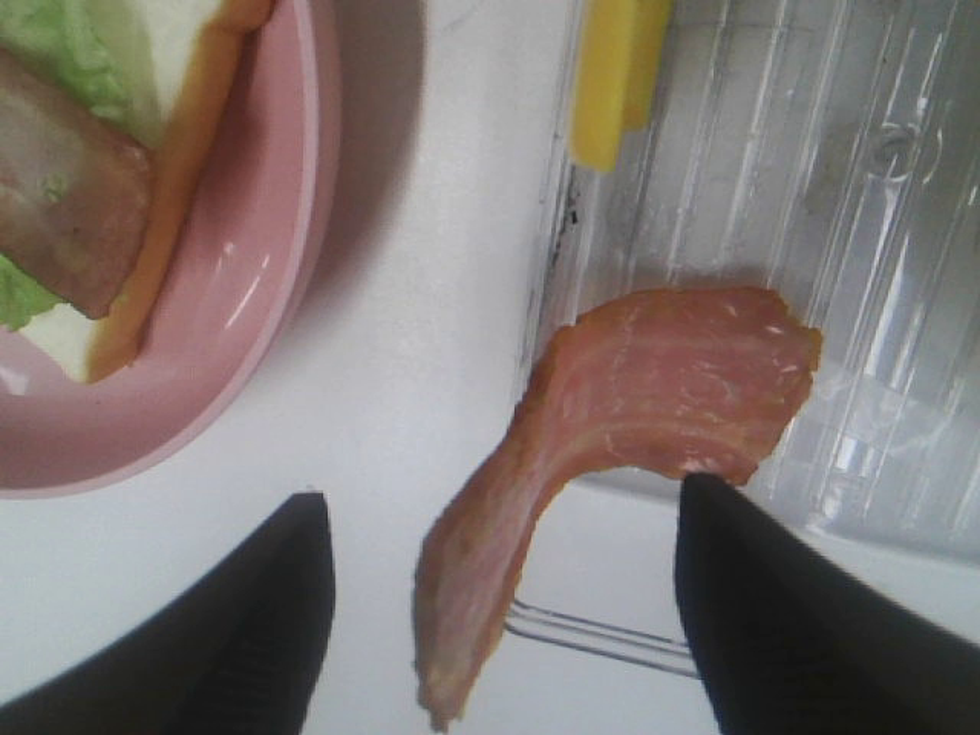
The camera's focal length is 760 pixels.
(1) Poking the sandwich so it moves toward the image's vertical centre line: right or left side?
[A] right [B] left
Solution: B
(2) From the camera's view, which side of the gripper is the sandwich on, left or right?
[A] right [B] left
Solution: B
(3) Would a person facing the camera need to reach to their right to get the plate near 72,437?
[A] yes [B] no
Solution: A
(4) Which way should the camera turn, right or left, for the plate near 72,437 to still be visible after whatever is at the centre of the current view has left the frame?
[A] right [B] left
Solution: B
